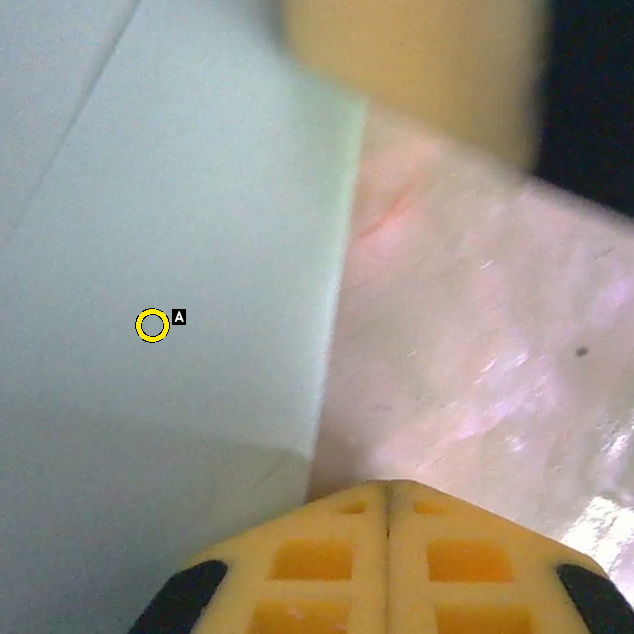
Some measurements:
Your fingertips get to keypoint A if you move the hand 3cm left, 4cm up and 1cm back.
